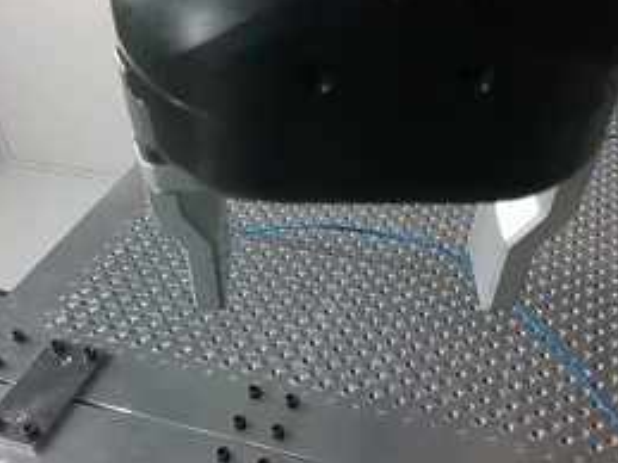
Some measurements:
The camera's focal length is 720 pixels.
How distant is point <68, 430> from point <65, 75> in centimetres? Tell me briefly.
I'd say 151.0 centimeters.
camera-to-point <437, 261> minus camera-to-point <538, 371> in centimetres? Tell me briefly.
Estimated 11.2 centimeters.
Point <65, 75> — depth in centimetres? Tell me briefly.
It's 186.3 centimeters away.
Range to point <39, 411> in centimetres? Tell me briefly.
Roughly 53.3 centimeters.
